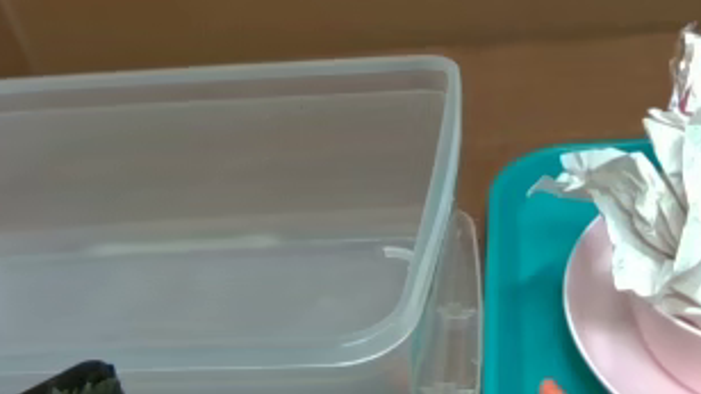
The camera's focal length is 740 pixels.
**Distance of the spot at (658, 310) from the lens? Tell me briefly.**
Roughly 247 mm.

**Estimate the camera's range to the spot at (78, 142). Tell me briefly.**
Roughly 400 mm from the viewpoint.

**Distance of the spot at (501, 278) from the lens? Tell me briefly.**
342 mm or so.

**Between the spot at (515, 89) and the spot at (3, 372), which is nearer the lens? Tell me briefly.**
The spot at (3, 372) is closer to the camera.

